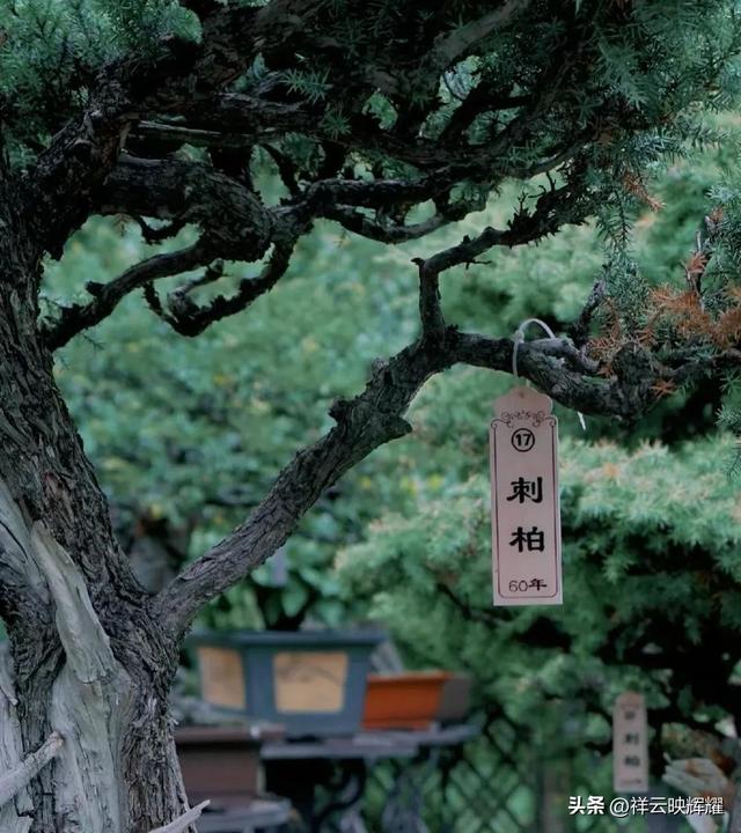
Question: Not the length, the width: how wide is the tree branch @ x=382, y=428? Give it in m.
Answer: 0.030

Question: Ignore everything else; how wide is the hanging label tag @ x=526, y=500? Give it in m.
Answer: 0.039

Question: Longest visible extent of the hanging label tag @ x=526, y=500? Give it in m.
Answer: 0.128

